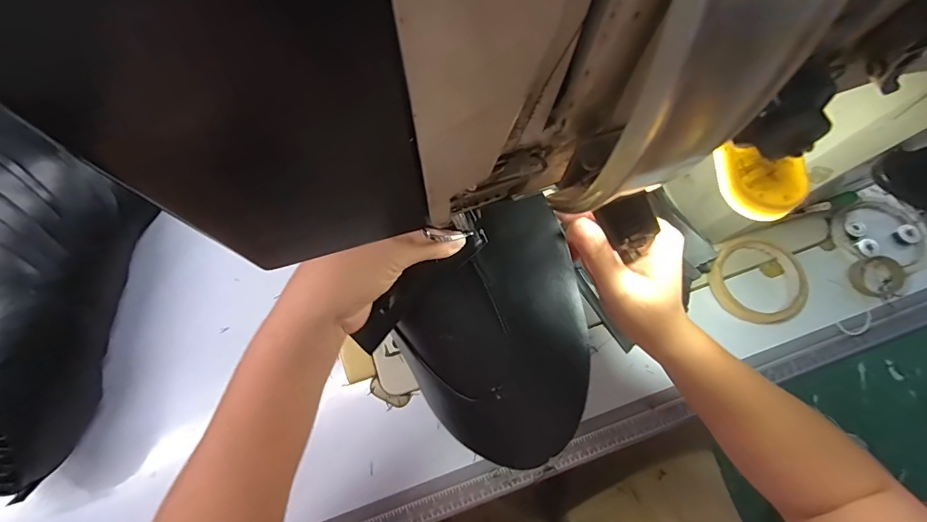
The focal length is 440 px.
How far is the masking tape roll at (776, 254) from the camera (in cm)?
45.4
